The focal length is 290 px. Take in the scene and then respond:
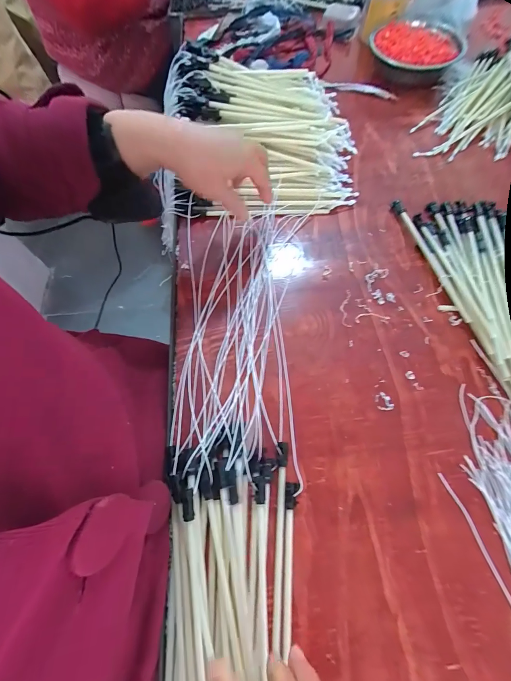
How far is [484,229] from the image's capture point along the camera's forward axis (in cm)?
37.9

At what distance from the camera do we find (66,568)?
14.0 cm

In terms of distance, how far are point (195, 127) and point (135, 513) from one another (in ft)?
1.096

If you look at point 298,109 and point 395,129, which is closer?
point 298,109

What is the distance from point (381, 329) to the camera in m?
0.355

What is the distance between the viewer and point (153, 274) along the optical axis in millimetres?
1126

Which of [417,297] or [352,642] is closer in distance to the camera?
[352,642]

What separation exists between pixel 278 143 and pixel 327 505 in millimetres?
459

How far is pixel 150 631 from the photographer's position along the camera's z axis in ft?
0.736

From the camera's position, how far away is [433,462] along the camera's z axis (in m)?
0.294

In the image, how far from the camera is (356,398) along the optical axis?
321 millimetres

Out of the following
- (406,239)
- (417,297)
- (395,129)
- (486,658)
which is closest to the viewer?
(486,658)

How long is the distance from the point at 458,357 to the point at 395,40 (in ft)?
1.962

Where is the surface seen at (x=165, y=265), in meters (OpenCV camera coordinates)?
(-0.342, -0.287, 1.121)

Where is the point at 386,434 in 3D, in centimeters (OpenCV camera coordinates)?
(13.6, 9.8, 30.5)

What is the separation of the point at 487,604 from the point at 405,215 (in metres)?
0.435

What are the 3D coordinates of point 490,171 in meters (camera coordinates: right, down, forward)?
(0.369, -0.265, 0.462)

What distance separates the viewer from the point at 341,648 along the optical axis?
0.783 ft

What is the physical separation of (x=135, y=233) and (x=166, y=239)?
45.8 centimetres

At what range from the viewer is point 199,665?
213 millimetres

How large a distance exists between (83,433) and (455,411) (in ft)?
1.128

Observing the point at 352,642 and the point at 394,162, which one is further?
the point at 394,162

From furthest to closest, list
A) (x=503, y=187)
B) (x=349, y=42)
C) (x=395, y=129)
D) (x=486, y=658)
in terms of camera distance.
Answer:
(x=349, y=42)
(x=395, y=129)
(x=503, y=187)
(x=486, y=658)
